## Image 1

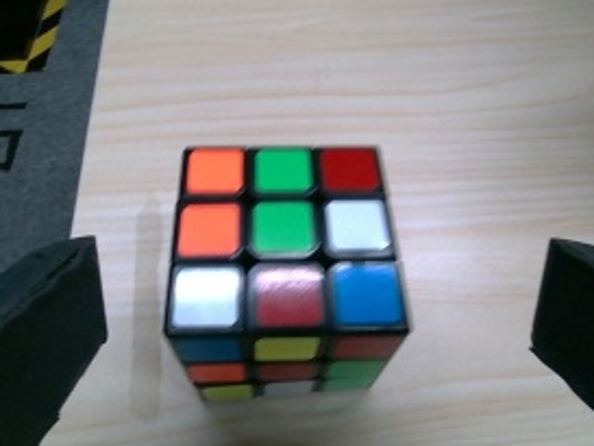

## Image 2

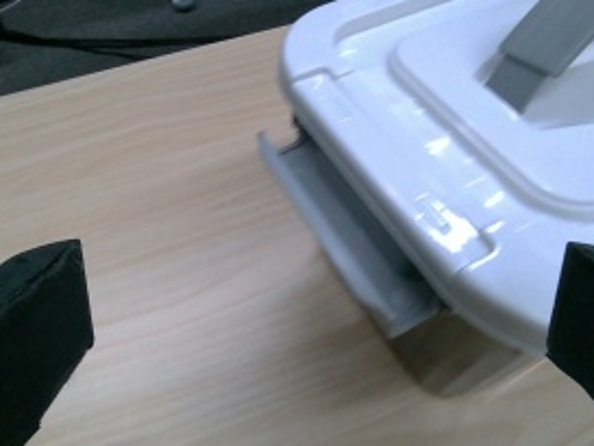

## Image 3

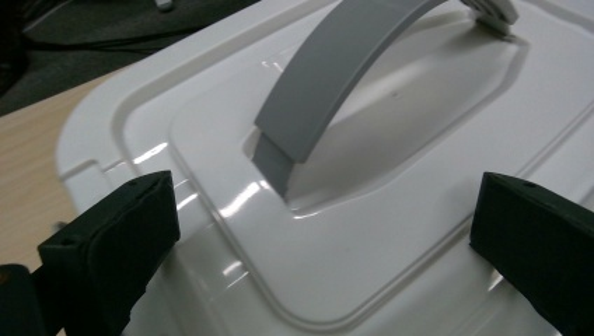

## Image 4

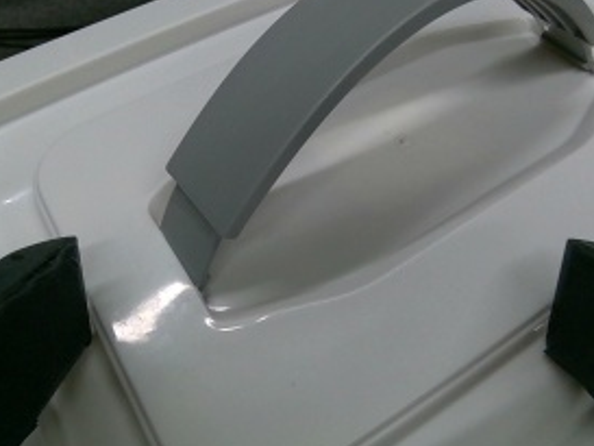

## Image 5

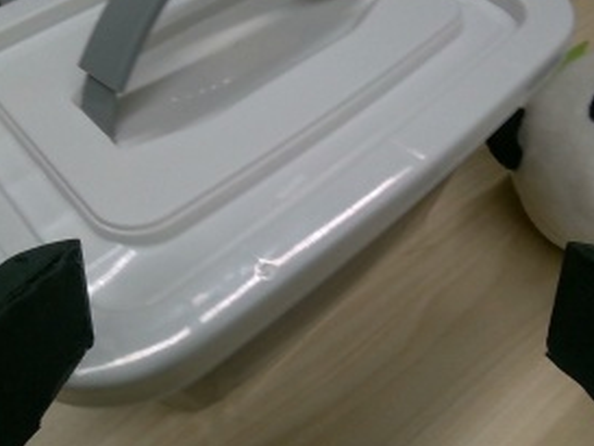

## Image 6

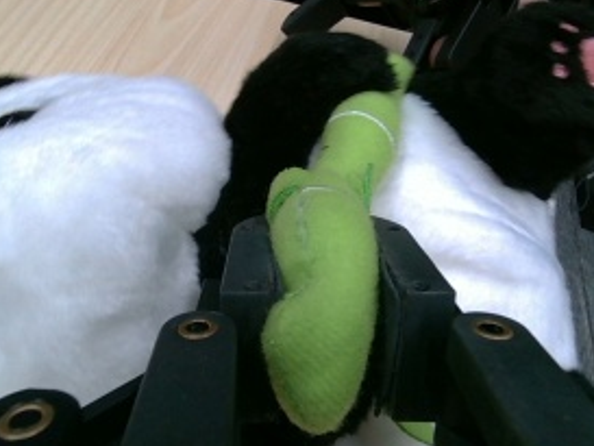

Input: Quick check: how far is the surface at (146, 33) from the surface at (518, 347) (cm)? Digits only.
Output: 31.1
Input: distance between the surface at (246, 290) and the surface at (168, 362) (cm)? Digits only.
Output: 1.9
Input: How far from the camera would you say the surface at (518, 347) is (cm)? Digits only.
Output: 6.7
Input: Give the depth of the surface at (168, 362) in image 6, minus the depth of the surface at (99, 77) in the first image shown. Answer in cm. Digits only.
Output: -17.3
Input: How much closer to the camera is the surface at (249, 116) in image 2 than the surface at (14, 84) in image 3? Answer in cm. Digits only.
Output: 88.1
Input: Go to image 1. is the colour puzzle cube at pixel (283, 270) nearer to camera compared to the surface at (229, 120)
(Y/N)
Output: Y.
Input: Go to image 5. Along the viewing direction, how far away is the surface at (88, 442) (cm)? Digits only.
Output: 21.8
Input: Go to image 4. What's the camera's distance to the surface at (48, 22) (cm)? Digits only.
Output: 135.7
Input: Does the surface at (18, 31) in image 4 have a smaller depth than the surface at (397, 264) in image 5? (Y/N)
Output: N.
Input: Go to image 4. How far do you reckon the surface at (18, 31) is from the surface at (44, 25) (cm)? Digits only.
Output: 7.4
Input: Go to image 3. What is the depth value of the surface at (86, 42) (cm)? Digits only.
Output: 135.8
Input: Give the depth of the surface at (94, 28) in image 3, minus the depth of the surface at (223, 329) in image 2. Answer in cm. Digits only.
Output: 114.7
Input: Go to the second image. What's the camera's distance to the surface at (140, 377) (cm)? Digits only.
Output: 24.2
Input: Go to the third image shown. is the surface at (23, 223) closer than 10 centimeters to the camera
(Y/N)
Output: N.
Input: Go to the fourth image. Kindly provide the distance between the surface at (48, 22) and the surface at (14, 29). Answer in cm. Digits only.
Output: 9.9
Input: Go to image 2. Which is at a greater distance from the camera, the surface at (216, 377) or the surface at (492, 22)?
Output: surface at (216, 377)
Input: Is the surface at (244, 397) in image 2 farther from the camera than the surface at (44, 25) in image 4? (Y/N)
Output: N.
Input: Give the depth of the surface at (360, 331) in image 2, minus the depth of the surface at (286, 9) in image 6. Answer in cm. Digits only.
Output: -9.5
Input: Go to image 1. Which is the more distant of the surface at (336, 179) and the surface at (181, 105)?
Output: surface at (181, 105)
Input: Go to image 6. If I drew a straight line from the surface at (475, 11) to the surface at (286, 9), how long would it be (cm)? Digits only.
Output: 16.6
